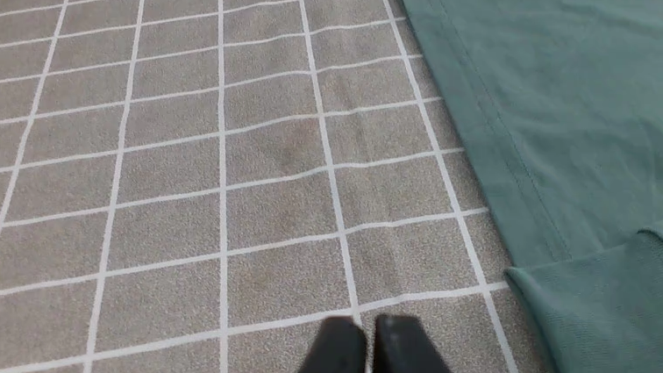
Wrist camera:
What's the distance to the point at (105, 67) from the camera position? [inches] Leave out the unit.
17
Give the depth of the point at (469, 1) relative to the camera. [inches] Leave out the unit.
17
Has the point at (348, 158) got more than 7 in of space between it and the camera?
Yes.
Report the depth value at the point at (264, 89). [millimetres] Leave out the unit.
396
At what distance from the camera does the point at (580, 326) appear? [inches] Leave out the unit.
10
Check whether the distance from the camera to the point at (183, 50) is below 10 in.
No.
